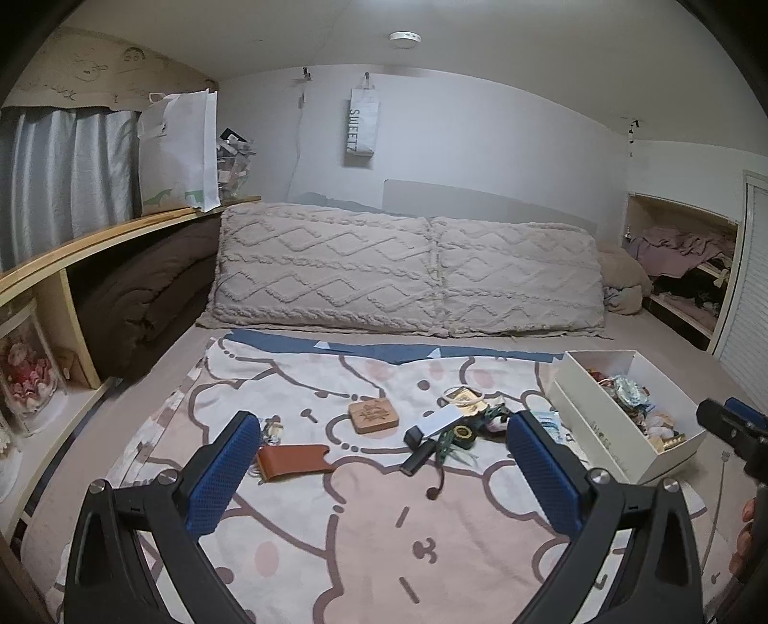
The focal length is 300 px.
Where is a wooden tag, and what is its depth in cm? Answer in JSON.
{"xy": [374, 414], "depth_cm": 48.4}
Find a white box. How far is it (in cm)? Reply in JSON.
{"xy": [612, 440], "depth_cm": 34.6}
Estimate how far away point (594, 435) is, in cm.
38.6
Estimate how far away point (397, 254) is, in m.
0.831
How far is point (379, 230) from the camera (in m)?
0.836
